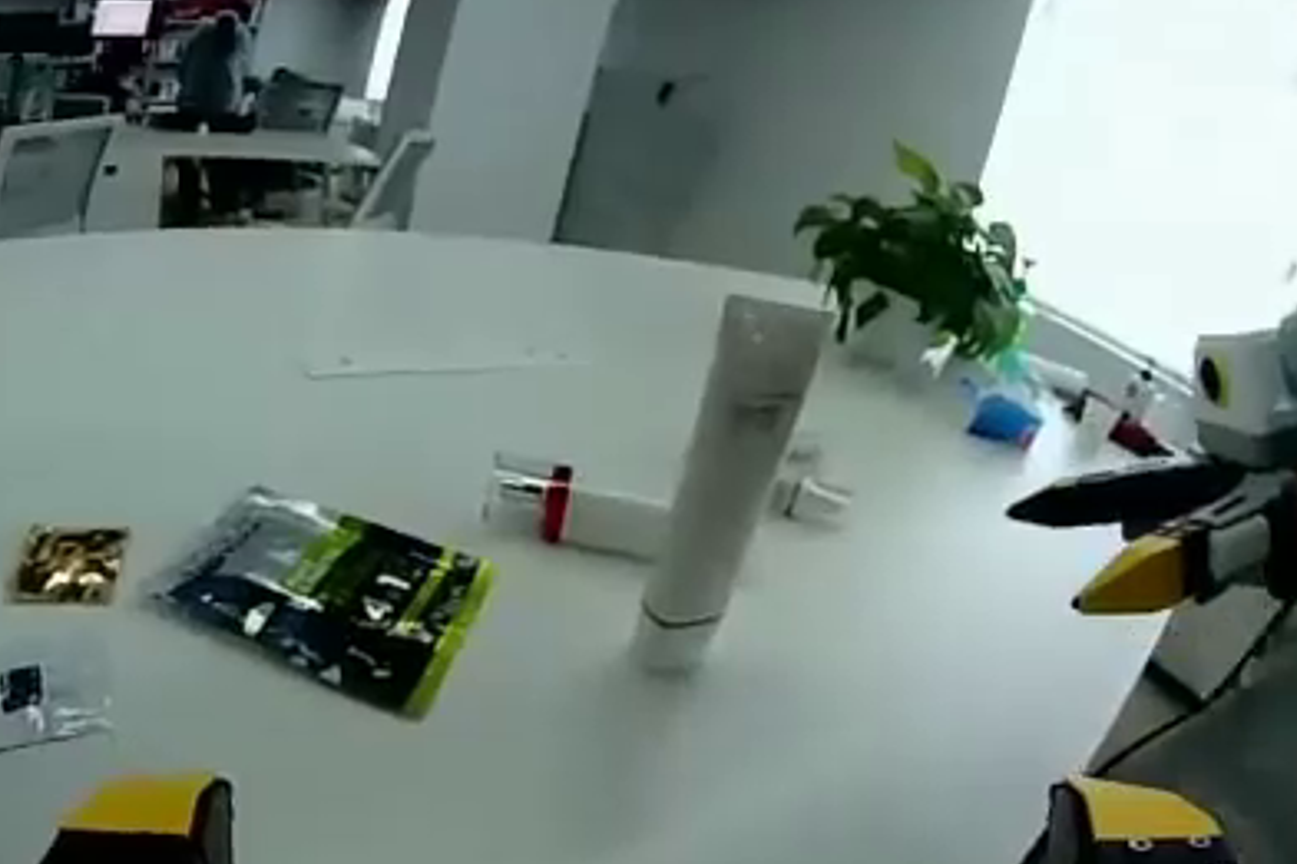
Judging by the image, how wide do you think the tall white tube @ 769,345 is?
Around 3.9 cm
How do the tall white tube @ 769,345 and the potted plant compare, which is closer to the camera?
The tall white tube
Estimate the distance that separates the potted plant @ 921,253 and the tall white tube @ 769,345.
Around 84.3 cm
